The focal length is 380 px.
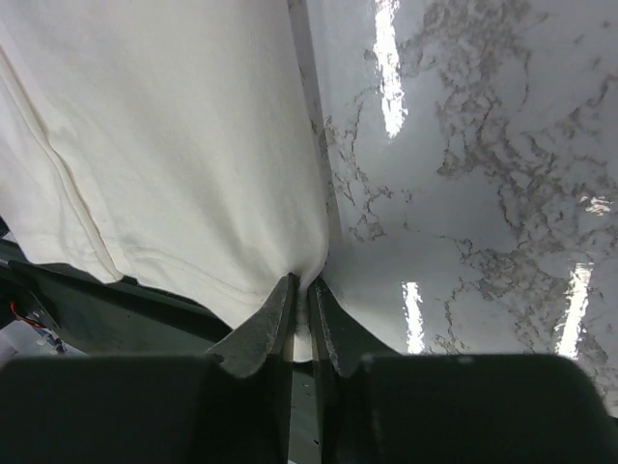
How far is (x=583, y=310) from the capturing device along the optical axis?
10.1cm

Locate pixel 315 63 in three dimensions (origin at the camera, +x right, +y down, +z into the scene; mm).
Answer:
(2, -44, 99)

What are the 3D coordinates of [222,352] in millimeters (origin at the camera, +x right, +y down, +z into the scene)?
(-18, 25, 79)

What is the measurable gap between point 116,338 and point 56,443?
34.3cm

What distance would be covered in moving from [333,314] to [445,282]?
0.124 feet

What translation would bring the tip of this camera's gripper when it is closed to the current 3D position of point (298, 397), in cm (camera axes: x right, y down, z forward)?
(-0.3, 7.3, 6.5)

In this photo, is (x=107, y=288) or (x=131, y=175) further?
(x=107, y=288)

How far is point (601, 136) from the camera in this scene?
0.252ft

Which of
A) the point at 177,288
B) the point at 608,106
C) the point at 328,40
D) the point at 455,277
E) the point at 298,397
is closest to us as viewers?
the point at 608,106

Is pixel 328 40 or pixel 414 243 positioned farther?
pixel 414 243

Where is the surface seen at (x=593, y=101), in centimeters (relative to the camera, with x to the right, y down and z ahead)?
(5.7, -2.6, 7.4)

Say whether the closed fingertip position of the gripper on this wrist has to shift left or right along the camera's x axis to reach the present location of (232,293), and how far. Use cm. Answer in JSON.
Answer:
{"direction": "left", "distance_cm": 3.1}

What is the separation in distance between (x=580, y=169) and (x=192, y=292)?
162 millimetres

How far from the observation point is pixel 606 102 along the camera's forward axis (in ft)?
0.24

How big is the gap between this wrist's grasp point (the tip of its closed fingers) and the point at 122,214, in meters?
0.10

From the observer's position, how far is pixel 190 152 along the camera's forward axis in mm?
134

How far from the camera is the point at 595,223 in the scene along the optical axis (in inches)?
3.41

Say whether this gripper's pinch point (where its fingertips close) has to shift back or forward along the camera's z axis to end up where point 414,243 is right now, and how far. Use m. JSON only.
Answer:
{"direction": "back", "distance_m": 0.033}

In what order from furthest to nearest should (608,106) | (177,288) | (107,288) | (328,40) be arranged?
(107,288) → (177,288) → (328,40) → (608,106)

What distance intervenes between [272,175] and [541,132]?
7.3 cm

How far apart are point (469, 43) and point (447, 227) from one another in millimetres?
48

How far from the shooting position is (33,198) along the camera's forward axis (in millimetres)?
233

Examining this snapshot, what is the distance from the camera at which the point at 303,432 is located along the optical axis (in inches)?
9.31

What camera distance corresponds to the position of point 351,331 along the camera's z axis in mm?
94

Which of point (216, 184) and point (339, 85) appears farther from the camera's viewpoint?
point (216, 184)

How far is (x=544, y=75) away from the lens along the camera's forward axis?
0.08m

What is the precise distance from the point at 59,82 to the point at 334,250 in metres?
0.13
